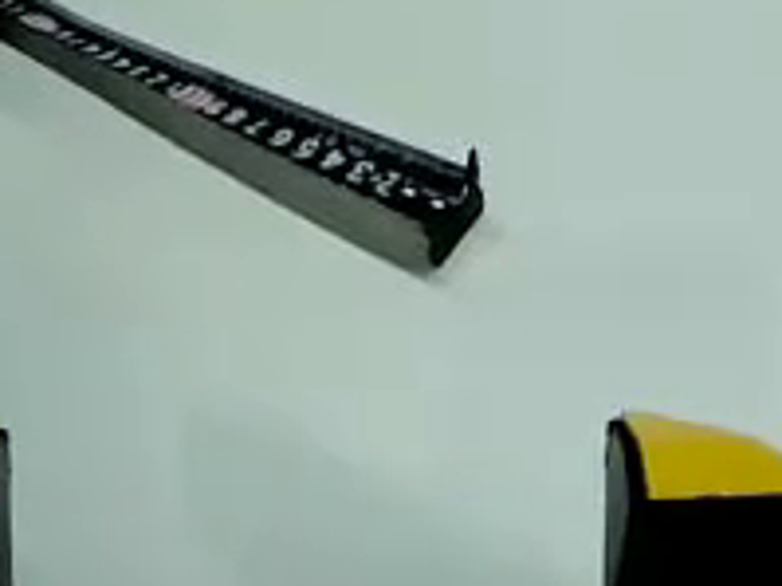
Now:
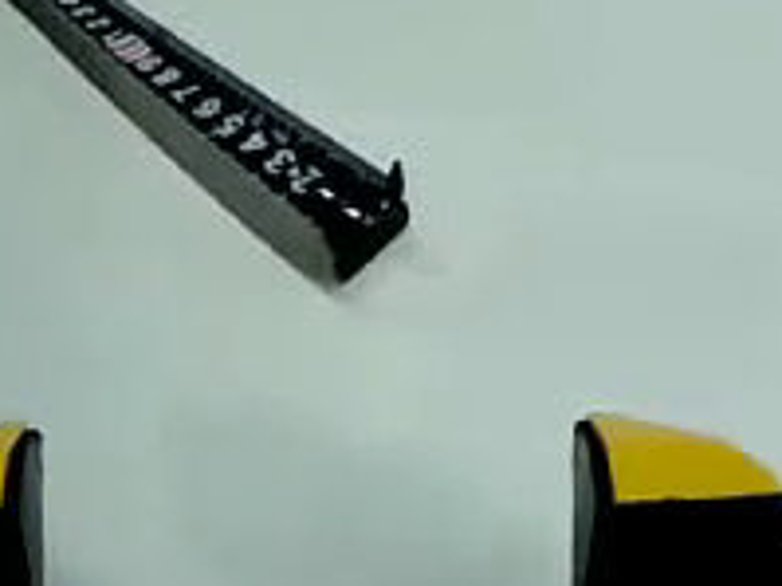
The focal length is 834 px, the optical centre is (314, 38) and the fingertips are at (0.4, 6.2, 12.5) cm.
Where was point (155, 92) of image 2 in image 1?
[228, 130]
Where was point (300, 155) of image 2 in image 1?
[378, 163]
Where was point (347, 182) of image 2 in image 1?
[427, 179]
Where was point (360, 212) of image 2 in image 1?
[445, 202]
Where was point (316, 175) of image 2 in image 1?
[396, 177]
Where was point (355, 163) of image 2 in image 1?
[430, 160]
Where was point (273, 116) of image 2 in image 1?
[344, 134]
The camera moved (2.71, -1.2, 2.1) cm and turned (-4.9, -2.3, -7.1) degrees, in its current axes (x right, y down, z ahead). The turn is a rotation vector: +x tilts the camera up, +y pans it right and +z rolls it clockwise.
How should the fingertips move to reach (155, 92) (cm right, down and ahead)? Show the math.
Same point in image 1: (228, 130)
Lens distortion: small
With the camera's turn undone = (228, 130) rotated by (4.9, 2.3, 7.1) degrees = (256, 49)
Shift in x = 256 - 155 = 101 px
Pixels from centre = 256 - 314 = -58 px
Depth = (focal length · move right - pixels from centre · move ahead) / shift = (834 · 2.71 - (-58) · 2.1) / 101 = (2260.14 - (-121.8)) / 101 = 2381.94 / 101 = 23.6 cm
Right of the camera = (x - centre x) · depth / focal length = (155 - 314) · 23.6 / 834 = -4.5 cm
Down from the camera = (y - centre y) · depth / focal length = (92 - 38) · 23.6 / 834 = 1.5 cm
Offset = (right, down, depth) - fingertips = (-4.5, 1.5, 23.6) - (0.4, 6.2, 12.5) = (-4.9, -4.7, 11.1) cm
Between the fingers? no
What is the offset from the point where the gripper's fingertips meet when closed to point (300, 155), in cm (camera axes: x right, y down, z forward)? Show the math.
Same point in image 1: (378, 163)
Lens distortion: small
With the camera's turn undone = (378, 163) rotated by (4.9, 2.3, 7.1) degrees = (399, 100)
Shift in x = 399 - 300 = 99 px
Pixels from centre = 399 - 314 = 85 px
Depth = (focal length · move right - pixels from centre · move ahead) / shift = (834 · 2.71 - 85 · 2.1) / 99 = (2260.14 - 178.5) / 99 = 2081.64 / 99 = 21.0 cm
Right of the camera = (x - centre x) · depth / focal length = (300 - 314) · 21.0 / 834 = -0.4 cm
Down from the camera = (y - centre y) · depth / focal length = (155 - 38) · 21.0 / 834 = 2.9 cm
Offset = (right, down, depth) - fingertips = (-0.4, 2.9, 21.0) - (0.4, 6.2, 12.5) = (-0.8, -3.3, 8.5) cm
Between the fingers? no
